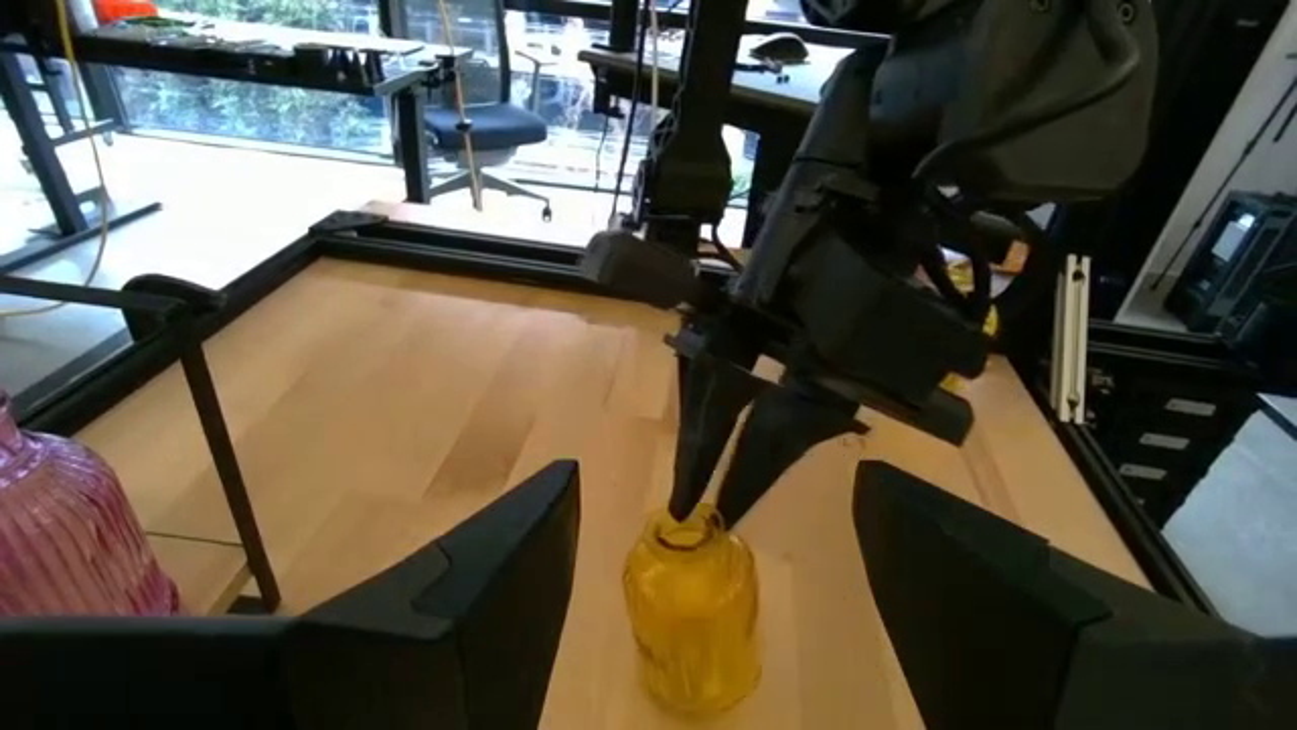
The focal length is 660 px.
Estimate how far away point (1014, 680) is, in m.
0.066
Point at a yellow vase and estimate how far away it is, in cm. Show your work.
Pixel: (692, 570)
Opposite edges: (631, 621), (757, 600)
Apparent size = √((757 − 631)² + (621 − 600)²) = 128 px
Physical size ≈ 5.7 cm
Depth = focal length × physical size / apparent size = 660 × 5.7 / 128 = 29.4 cm
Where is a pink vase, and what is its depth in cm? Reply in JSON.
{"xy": [78, 564], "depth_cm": 22.7}
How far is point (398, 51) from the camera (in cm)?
195.3
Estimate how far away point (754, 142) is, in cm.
95.6
